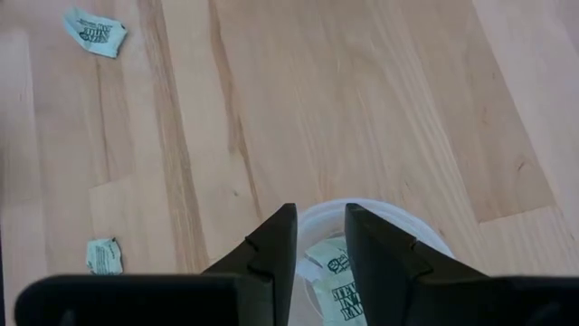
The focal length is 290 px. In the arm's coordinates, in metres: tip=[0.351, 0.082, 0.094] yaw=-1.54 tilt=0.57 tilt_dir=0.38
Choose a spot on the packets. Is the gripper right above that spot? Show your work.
Packets: pixel (339, 271)
Where the gripper would land: (337, 215)
Gap right in the picture ~ 0.002 m
Gap up in the picture ~ -0.035 m
Picture right, in the arm's axes = (cos(yaw), sin(yaw)) = (cos(-1.54), sin(-1.54)) = (0.031, -1.000)
Picture up, in the arm's axes = (-sin(yaw), cos(yaw)) = (1.000, 0.031)
Move = gap right * picture right + gap up * picture up = 0.002 * (0.031, -1.000) + (-0.035) * (1.000, 0.031) = (-0.035, -0.003) m
Target = tip + move = (0.351, 0.082) + (-0.035, -0.003) = (0.316, 0.079) m
Length of the move = sqrt((-0.035)**2 + (-0.003)**2) = 0.035 m
Lined up (within 0.02 m)? 0.035 >= 0.02, so no
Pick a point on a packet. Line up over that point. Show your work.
Packet: pixel (95, 29)
Where the gripper would land: (337, 215)
Gap right in the picture ~ -0.208 m
Gap up in the picture ~ 0.161 m
Picture right, in the arm's axes = (cos(yaw), sin(yaw)) = (cos(-1.54), sin(-1.54)) = (0.031, -1.000)
Picture up, in the arm's axes = (-sin(yaw), cos(yaw)) = (1.000, 0.031)
Move = gap right * picture right + gap up * picture up = -0.208 * (0.031, -1.000) + 0.161 * (1.000, 0.031) = (0.155, 0.213) m
Target = tip + move = (0.351, 0.082) + (0.155, 0.213) = (0.506, 0.295) m
Length of the move = sqrt(0.155**2 + 0.213**2) = 0.263 m
Lined up to begin with (within 0.02 m)? 0.263 >= 0.02, so no
